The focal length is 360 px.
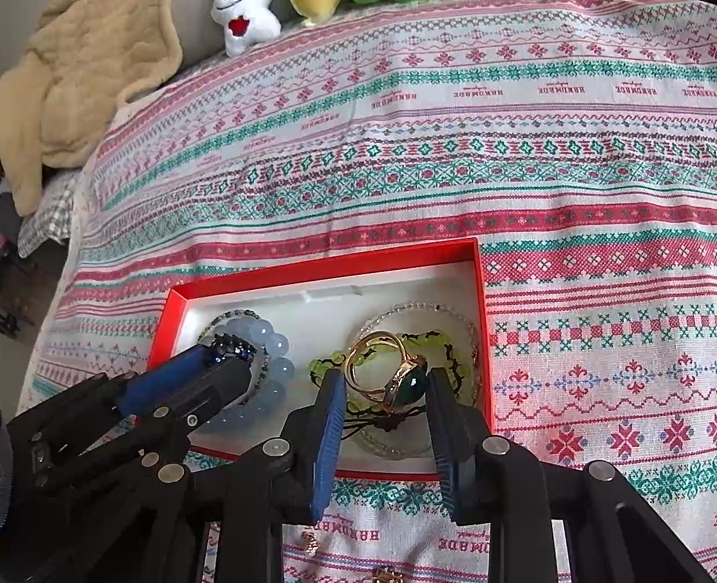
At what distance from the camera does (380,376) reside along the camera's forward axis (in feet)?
0.467

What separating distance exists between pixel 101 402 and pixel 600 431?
0.234 m

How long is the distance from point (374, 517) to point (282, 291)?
0.397 feet

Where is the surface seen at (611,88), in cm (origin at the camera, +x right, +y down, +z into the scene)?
(19.4, -16.1, 19.1)

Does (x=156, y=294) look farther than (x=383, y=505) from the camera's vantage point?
Yes

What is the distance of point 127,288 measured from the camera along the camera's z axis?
29.2cm

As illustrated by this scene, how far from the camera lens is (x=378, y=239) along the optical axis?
21.5cm

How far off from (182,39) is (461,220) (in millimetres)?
724

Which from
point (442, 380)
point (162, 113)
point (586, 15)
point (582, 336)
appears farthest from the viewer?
point (162, 113)

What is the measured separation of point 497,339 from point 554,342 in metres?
0.030

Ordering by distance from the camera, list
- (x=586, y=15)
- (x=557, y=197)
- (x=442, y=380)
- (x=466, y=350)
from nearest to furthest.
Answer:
(x=442, y=380) → (x=466, y=350) → (x=557, y=197) → (x=586, y=15)

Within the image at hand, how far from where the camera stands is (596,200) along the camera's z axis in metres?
0.169

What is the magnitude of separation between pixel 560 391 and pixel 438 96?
233 millimetres

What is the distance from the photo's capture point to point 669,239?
14.0cm

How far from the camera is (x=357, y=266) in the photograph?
0.160 meters

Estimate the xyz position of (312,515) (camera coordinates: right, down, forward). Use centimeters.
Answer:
(-1.1, 4.9, 6.6)

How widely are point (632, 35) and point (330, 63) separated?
11.85 inches

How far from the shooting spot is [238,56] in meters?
0.380

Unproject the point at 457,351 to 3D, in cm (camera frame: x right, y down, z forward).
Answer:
(3.8, 2.3, 13.2)

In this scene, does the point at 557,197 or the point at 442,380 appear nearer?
the point at 442,380

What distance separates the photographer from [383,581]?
12.9 centimetres

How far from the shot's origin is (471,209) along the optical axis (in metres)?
0.195
